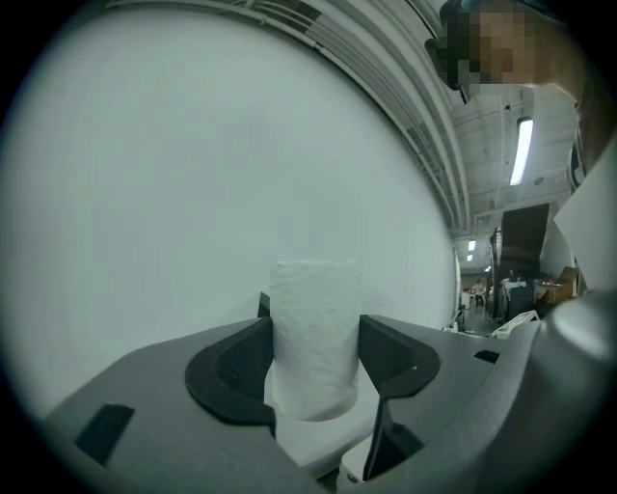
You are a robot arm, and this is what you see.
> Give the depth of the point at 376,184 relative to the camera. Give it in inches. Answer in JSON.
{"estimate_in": 23.5}
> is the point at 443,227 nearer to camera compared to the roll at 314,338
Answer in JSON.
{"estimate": false}
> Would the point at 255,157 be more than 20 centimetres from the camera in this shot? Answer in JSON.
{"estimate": true}
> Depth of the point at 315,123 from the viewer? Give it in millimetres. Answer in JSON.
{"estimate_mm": 422}
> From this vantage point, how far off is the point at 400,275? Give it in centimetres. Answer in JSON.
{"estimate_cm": 63.7}
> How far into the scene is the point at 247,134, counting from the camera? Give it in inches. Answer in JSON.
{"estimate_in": 11.0}
